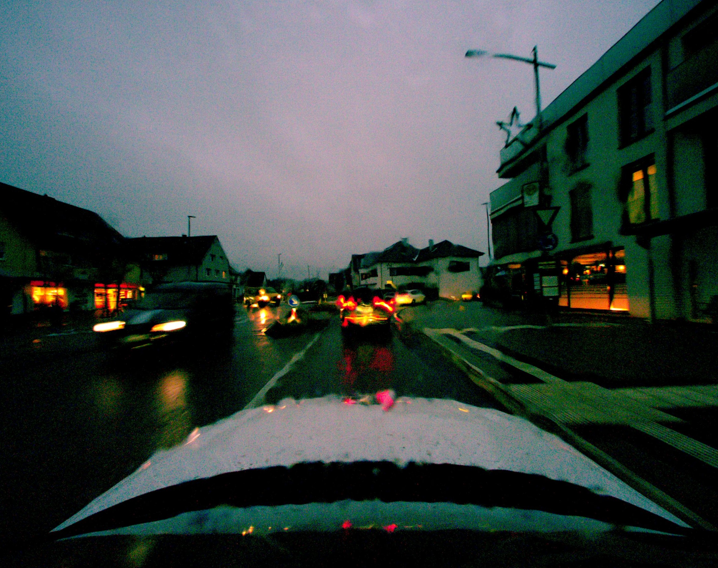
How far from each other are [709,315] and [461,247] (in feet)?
142

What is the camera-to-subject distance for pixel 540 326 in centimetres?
910

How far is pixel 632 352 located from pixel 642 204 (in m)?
8.56

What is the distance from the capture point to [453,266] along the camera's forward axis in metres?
49.1

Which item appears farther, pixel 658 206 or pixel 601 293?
pixel 601 293

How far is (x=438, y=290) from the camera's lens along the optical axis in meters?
48.8

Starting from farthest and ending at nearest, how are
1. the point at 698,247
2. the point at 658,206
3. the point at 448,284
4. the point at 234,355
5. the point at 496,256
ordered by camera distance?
the point at 448,284, the point at 496,256, the point at 658,206, the point at 698,247, the point at 234,355

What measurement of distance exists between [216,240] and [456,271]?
147 ft

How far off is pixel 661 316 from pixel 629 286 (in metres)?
1.49

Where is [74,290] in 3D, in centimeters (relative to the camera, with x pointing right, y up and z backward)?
(-2731, -64, -2747)

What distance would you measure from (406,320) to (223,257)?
52.6 m

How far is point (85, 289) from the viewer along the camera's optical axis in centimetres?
2858

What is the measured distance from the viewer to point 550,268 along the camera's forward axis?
595 inches

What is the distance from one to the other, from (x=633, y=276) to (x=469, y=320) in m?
6.08

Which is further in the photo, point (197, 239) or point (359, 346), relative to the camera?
point (197, 239)

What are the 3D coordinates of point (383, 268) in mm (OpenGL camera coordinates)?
(4634, 2963, -54755)

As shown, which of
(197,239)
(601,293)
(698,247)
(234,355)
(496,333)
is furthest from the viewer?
(197,239)

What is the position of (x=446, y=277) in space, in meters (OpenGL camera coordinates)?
(15.01, 1.12, -48.79)

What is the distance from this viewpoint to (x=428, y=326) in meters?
10.3

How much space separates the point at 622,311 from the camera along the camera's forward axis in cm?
1124

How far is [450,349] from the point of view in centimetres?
642

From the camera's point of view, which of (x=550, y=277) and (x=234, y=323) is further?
(x=550, y=277)

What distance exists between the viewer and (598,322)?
9388 millimetres
